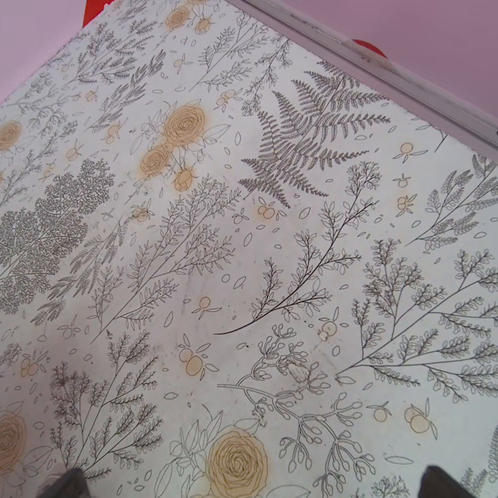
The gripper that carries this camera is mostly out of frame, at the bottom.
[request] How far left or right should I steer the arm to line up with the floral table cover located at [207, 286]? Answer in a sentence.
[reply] To be in line with the floral table cover located at [207, 286], the fingertips should slide 36 millimeters to the left.
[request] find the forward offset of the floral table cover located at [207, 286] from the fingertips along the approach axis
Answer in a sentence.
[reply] The forward distance from the fingertips along the approach axis to the floral table cover located at [207, 286] is 166 millimeters.
